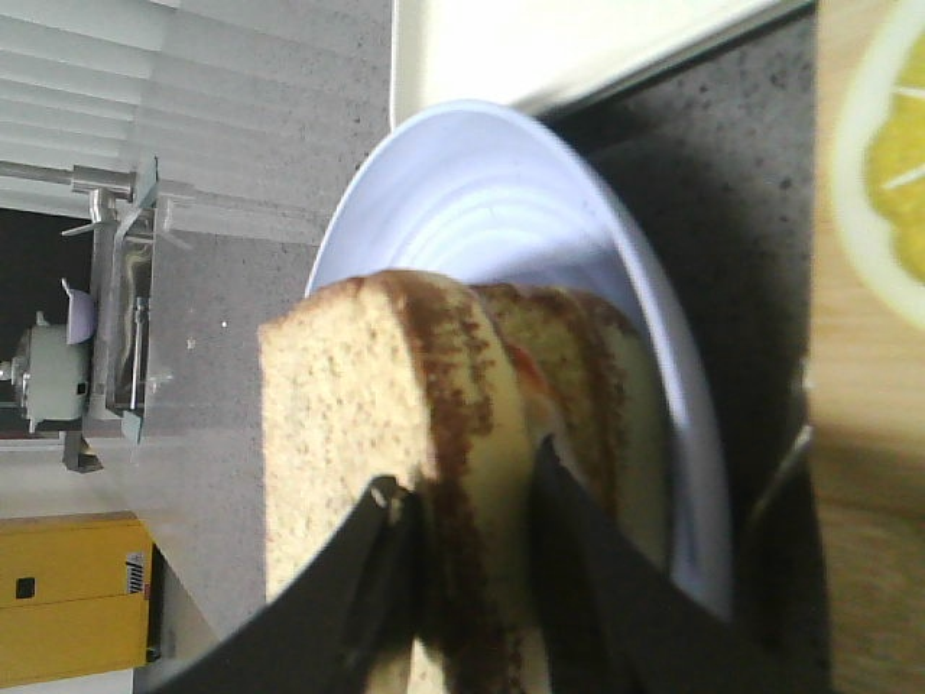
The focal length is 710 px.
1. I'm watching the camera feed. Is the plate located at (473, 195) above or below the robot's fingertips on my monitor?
Above.
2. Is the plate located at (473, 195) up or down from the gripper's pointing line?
Up.
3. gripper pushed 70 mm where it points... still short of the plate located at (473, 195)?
Yes.
